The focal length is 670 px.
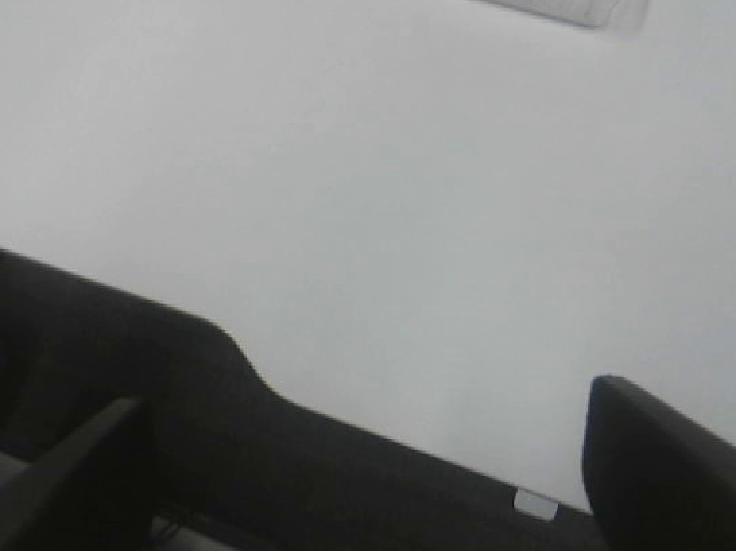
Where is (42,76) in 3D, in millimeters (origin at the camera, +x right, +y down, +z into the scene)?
(-194, -119, 400)

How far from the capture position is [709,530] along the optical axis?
0.08 m

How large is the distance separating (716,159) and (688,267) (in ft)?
0.21

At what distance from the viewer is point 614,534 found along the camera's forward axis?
0.365 ft

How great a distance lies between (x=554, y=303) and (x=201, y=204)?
0.20m

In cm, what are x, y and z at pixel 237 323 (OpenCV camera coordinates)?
(-6.8, 2.5, 35.3)

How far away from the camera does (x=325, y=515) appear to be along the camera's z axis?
3.783ft

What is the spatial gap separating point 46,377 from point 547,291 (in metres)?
1.12

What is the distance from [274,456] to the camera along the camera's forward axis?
1179mm

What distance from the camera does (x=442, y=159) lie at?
0.38 metres

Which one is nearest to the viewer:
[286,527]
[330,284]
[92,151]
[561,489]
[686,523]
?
[686,523]

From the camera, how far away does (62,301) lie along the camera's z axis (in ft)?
4.13

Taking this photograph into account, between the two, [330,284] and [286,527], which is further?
[286,527]

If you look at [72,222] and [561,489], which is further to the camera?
[72,222]

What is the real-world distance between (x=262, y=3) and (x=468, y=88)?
137 mm

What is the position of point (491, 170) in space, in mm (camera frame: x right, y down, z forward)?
(68, -58, 373)

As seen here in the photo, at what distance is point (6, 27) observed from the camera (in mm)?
411

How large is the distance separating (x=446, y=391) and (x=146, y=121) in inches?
9.02

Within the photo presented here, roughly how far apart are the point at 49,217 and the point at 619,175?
31.5cm

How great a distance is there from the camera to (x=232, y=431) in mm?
1189

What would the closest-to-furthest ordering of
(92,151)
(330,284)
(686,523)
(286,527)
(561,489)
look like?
(686,523) < (561,489) < (330,284) < (92,151) < (286,527)

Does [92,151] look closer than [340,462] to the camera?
Yes

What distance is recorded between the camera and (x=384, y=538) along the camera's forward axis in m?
1.14
